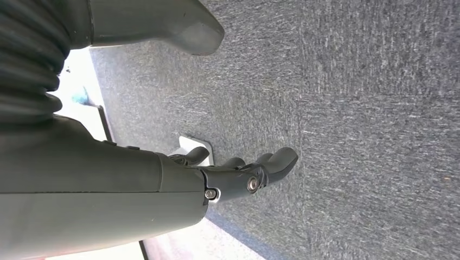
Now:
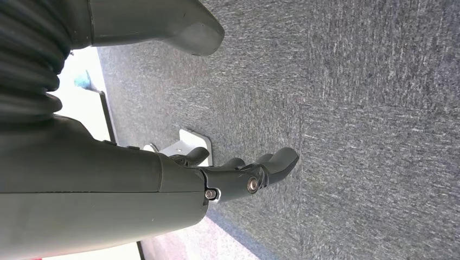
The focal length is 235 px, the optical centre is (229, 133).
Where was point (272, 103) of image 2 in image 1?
[269, 102]
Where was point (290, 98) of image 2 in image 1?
[286, 95]
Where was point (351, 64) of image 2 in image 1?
[343, 57]
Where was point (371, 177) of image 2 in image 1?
[373, 168]
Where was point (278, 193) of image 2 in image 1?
[282, 192]
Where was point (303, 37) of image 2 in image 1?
[294, 34]
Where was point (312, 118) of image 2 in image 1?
[310, 113]
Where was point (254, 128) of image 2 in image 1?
[253, 129]
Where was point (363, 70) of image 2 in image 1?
[356, 61]
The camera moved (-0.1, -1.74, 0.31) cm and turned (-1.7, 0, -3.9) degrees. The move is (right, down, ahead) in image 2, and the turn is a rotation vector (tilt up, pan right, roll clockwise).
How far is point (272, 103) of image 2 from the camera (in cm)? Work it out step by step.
In image 1: (269, 102)
Lens distortion: small
With the camera's turn undone = (269, 102) rotated by (1.7, 0, 3.9) degrees = (271, 98)
Shift in y = 98 - 103 = -5 px, too small to triangulate
Depth ≈ 80.2 cm
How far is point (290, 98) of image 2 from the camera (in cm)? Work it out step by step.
In image 1: (286, 95)
Lens distortion: small
With the camera's turn undone = (286, 95) rotated by (1.7, 0, 3.9) degrees = (289, 92)
Shift in y = 92 - 98 = -6 px, too small to triangulate
Depth ≈ 73.9 cm
